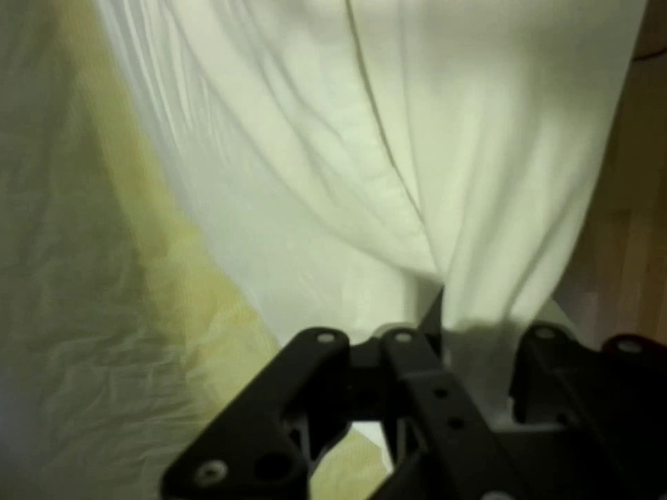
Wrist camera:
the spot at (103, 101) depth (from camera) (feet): 2.6
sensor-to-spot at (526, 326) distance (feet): 0.4
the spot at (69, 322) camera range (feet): 3.6
